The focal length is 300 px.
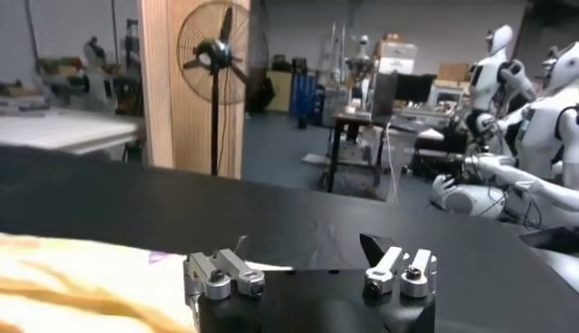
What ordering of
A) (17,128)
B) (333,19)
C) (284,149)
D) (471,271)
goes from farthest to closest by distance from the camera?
(333,19) > (284,149) > (17,128) > (471,271)

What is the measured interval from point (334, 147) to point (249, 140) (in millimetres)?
2401

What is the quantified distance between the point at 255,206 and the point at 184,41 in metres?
1.404

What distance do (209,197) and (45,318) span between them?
0.322m

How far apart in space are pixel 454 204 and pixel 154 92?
7.920 feet

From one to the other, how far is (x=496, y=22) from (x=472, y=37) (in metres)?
0.498

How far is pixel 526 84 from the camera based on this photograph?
2.132m

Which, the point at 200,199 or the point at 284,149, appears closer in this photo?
the point at 200,199

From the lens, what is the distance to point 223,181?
2.171 feet

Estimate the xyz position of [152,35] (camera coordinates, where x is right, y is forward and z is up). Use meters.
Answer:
(-0.554, 1.178, 0.543)

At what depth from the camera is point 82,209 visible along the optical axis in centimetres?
49.4

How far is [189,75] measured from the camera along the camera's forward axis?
5.417 ft

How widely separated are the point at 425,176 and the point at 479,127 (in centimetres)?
137.7

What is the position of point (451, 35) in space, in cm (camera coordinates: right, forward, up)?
(345.7, 633.6, 292.3)

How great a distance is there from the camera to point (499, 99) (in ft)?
7.807

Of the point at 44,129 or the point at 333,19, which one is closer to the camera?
the point at 44,129

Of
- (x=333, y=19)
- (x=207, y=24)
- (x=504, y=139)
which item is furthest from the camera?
(x=333, y=19)

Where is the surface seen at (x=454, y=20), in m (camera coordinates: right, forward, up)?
(3.465, 6.241, 3.207)

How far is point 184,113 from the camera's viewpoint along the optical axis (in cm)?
195.9

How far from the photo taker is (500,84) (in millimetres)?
2272

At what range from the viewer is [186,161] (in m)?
2.054

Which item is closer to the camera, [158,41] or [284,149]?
[158,41]

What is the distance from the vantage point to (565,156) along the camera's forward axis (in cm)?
128.8
